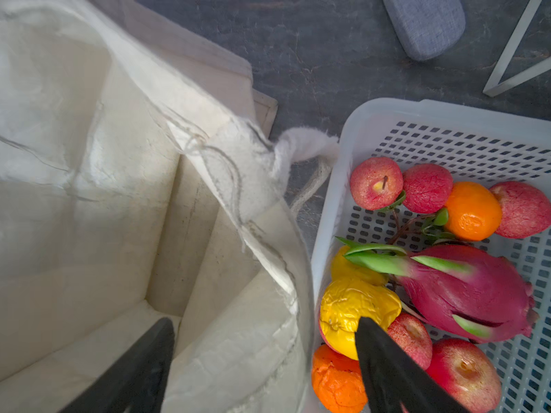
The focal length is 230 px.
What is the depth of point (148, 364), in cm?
7.8
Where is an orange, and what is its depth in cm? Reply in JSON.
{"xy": [473, 207], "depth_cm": 24.1}
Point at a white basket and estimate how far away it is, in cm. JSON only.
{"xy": [491, 147], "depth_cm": 22.1}
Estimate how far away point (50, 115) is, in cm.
20.9
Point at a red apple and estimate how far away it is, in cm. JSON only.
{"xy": [376, 179], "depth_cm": 25.2}
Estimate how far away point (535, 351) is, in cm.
23.9
